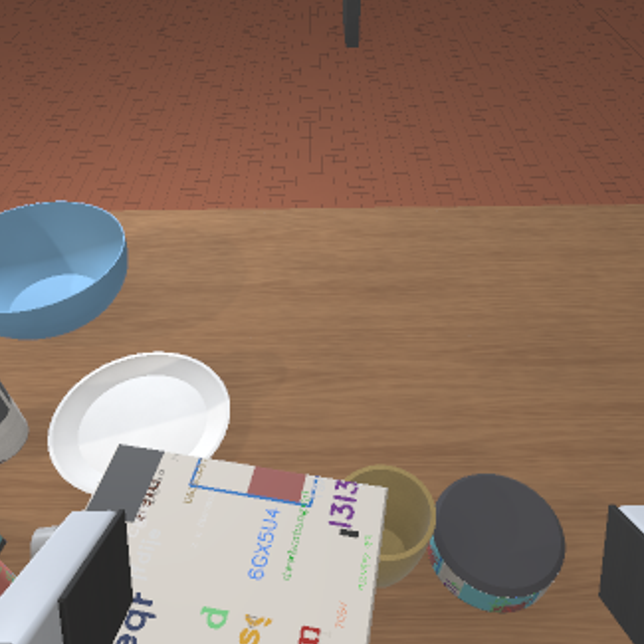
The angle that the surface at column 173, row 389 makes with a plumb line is 89 degrees.
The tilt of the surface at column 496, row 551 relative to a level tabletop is 0 degrees.
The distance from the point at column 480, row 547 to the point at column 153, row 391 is 290 millimetres.
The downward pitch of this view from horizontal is 44 degrees.
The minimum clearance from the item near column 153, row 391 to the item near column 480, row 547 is 167 millimetres.
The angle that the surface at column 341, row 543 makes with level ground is 0 degrees.
